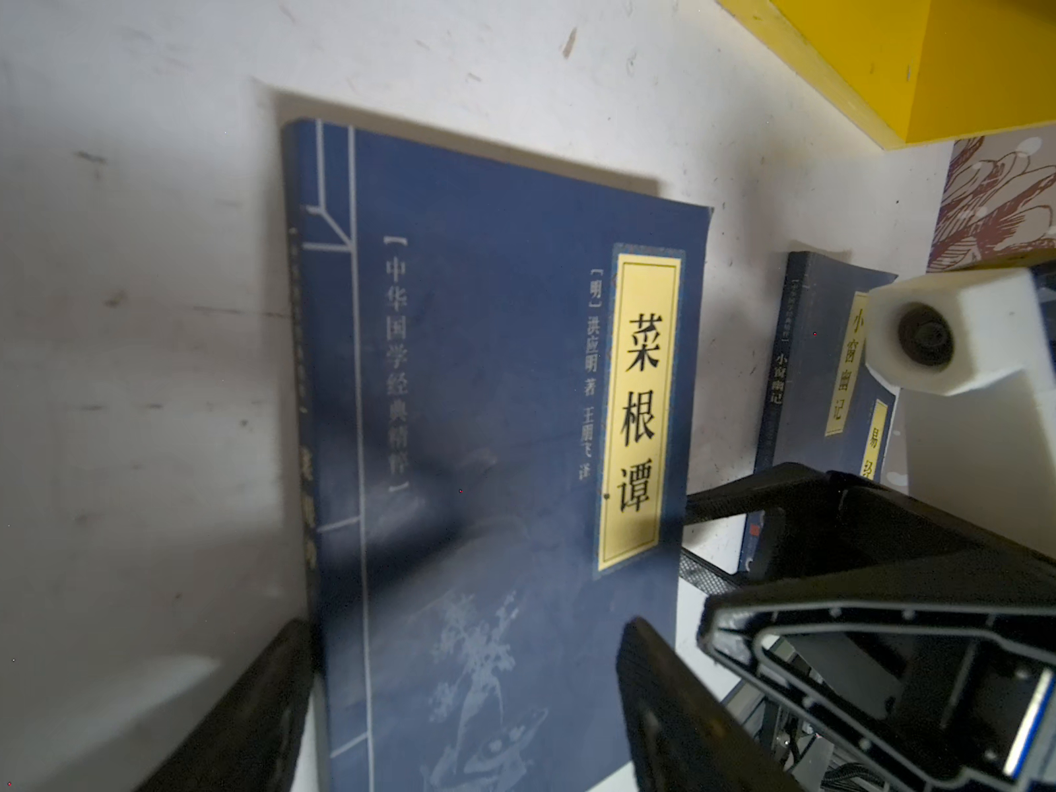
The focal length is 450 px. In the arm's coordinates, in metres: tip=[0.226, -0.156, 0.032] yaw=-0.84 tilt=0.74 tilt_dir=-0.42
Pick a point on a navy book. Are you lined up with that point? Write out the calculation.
Navy book: at (486, 411)
Going straight down, the gripper lands at: (429, 614)
Gap right in the picture ≈ 0.016 m
Gap up in the picture ≈ 0.043 m
Picture right, in the arm's axes = (cos(yaw), sin(yaw)) = (cos(-0.84), sin(-0.84)) = (0.667, -0.745)
Picture up, in the arm's axes = (-sin(yaw), cos(yaw)) = (0.745, 0.667)
Move = gap right · picture right + gap up · picture up = 0.016 · (0.667, -0.745) + 0.043 · (0.745, 0.667) = (0.043, 0.017) m
Target = tip + move = (0.226, -0.156) + (0.043, 0.017) = (0.269, -0.139) m
Distance to move = √(0.043² + 0.017²) = 0.046 m
Lined up (within 0.02 m)? 0.046 ≥ 0.02, so no
